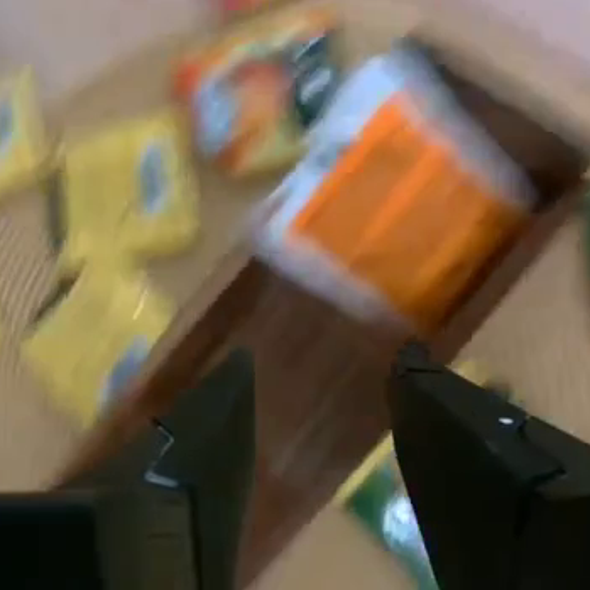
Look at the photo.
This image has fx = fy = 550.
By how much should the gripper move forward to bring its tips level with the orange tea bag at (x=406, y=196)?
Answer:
~89 mm
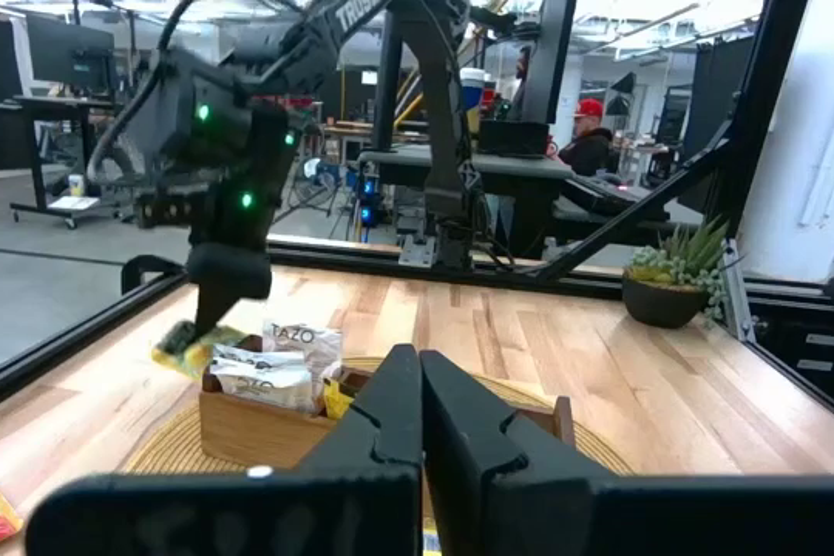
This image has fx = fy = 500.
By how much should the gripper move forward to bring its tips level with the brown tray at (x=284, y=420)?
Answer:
~226 mm
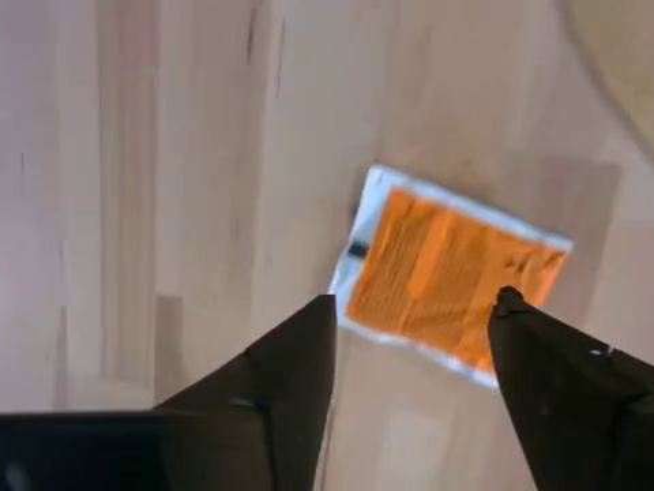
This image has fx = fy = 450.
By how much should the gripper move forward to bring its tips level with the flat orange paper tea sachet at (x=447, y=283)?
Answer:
~56 mm
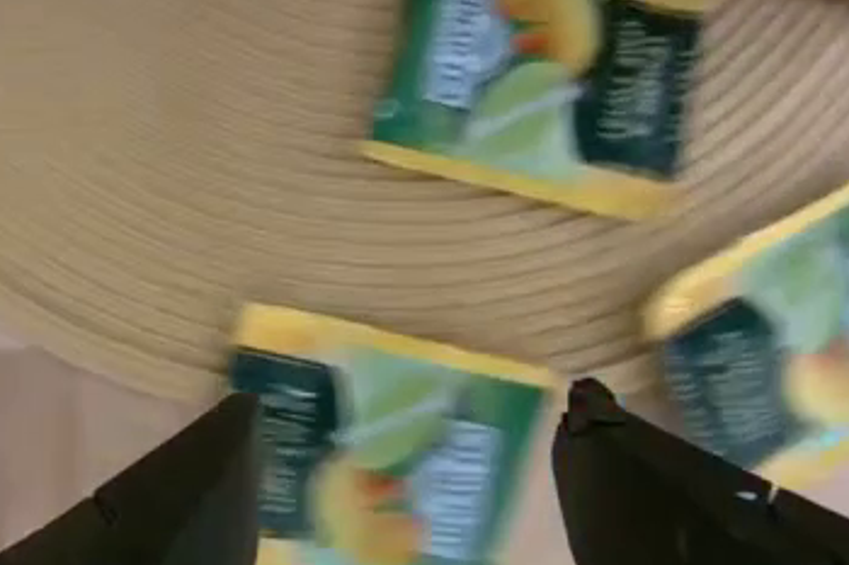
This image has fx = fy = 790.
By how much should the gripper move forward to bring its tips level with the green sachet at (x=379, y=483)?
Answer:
~61 mm
